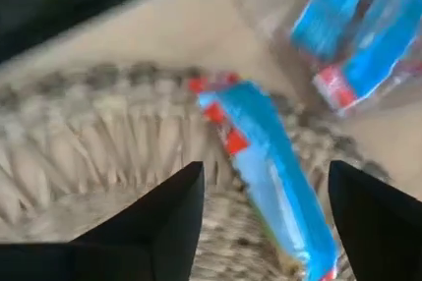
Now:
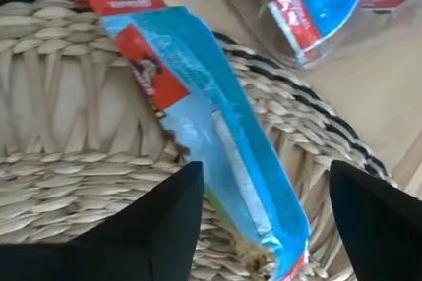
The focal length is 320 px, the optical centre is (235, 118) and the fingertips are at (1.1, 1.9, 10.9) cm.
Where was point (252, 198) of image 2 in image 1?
[291, 222]
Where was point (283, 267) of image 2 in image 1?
[312, 276]
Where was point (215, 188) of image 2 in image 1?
[266, 214]
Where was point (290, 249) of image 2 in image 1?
[319, 263]
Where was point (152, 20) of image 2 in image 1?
[229, 96]
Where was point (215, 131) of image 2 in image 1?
[268, 172]
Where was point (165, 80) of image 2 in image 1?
[235, 136]
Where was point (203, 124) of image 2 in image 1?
[259, 167]
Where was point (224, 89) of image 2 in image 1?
[275, 144]
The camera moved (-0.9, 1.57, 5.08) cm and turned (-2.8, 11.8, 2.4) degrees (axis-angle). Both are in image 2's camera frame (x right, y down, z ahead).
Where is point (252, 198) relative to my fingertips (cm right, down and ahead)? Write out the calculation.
Match in image 1: (291, 222)
Lens distortion: small
Corrected for the turn = (291, 222) rotated by (2.8, -11.8, -2.4) degrees = (228, 202)
Parallax in x = 228 - 252 = -24 px
Pixels from centre = 228 - 235 = -7 px
Depth = (focal length × move right - pixels from centre × move ahead) / parallax = (320 × (-0.9) - (-7) × 5.08) / (-24) = (-288 - (-35.56)) / (-24) = -252.44 / (-24) = 10.5 cm
Right of the camera = (x - centre x) × depth / focal length = (252 - 235) × 10.5 / 320 = 0.6 cm
Down from the camera = (y - centre y) × depth / focal length = (198 - 118) × 10.5 / 320 = 2.6 cm
From the fingertips = (right, down, depth) - fingertips = (0.6, 2.6, 10.5) - (1.1, 1.9, 10.9) = (-0.5, 0.7, -0.4) cm
If I closed now, would that point be between the fingertips? yes
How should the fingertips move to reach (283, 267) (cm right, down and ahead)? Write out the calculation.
Match in image 1: (312, 276)
Lens distortion: small
Corrected for the turn = (312, 276) rotated by (2.8, -11.8, -2.4) degrees = (250, 251)
Parallax in x = 250 - 283 = -33 px
Pixels from centre = 250 - 235 = 15 px
Depth = (focal length × move right - pixels from centre × move ahead) / parallax = (320 × (-0.9) - 15 × 5.08) / (-33) = (-288 - 76.2) / (-33) = -364.2 / (-33) = 11.0 cm
Right of the camera = (x - centre x) × depth / focal length = (283 - 235) × 11.0 / 320 = 1.6 cm
Down from the camera = (y - centre y) × depth / focal length = (267 - 118) × 11.0 / 320 = 5.1 cm
From the fingertips = (right, down, depth) - fingertips = (1.6, 5.1, 11.0) - (1.1, 1.9, 10.9) = (0.5, 3.2, 0.1) cm
If I closed now, would that point be between the fingertips? no
